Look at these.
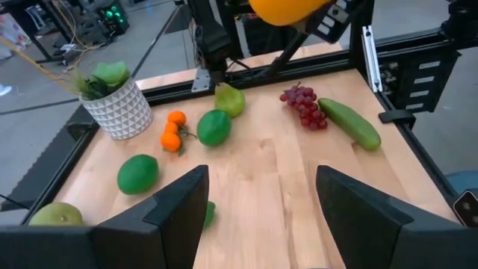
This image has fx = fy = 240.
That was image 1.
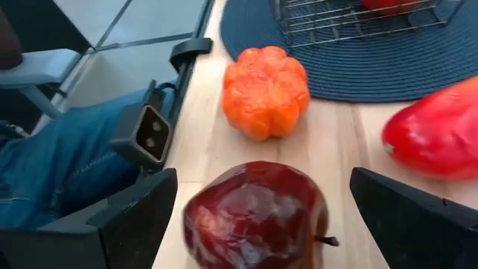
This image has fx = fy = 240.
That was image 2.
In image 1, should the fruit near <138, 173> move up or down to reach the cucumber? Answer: up
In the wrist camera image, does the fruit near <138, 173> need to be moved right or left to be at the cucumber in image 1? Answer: right
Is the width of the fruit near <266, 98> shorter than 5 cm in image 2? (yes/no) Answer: No
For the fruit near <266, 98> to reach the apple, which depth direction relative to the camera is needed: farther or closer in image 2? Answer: closer
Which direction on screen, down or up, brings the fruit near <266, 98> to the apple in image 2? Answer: down
